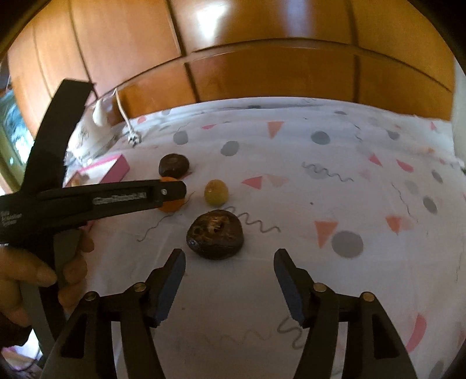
The z-distance from the camera to the dark round fruit @ [215, 236] is 13.7 cm.
To fit around the dark round fruit @ [215, 236], the fingers should spread 4.7 cm.
A straight line from the small yellow-green fruit @ [215, 192] to the dark round fruit @ [215, 236] would be 5.5 cm long.
